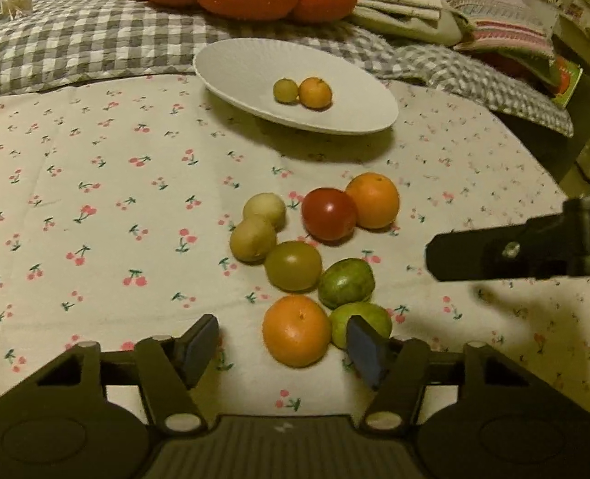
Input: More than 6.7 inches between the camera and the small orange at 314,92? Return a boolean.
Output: true
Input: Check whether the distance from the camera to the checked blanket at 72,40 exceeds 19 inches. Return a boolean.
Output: false
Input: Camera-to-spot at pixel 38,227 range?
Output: approx. 7.1 inches
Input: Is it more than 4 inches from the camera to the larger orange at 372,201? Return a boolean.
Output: true
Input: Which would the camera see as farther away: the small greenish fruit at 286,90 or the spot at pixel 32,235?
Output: the small greenish fruit at 286,90
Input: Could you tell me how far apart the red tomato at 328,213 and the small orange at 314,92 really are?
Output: approx. 6.8 inches
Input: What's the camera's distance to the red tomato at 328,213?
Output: approx. 8.3 inches
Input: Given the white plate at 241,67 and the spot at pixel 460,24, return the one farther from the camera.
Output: the spot at pixel 460,24
